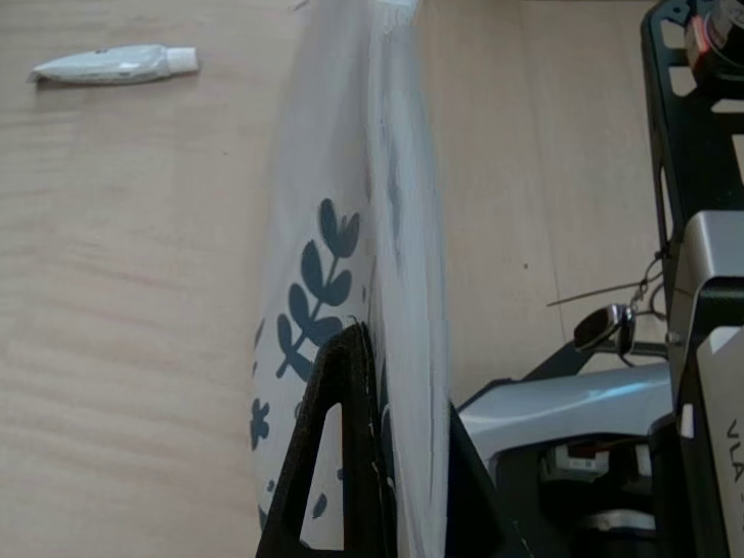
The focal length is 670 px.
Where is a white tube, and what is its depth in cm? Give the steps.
Pixel: (122, 66)
Edges: (31, 72), (198, 59)
Apparent size = √((198 − 31)² + (72 − 59)²) = 168 px
Real size ≈ 7.3 cm
Depth = focal length × real size ÷ apparent size = 670 × 7.3 ÷ 168 = 29.1 cm
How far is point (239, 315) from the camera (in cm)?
24.1
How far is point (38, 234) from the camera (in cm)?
26.0
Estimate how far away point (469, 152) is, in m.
1.252
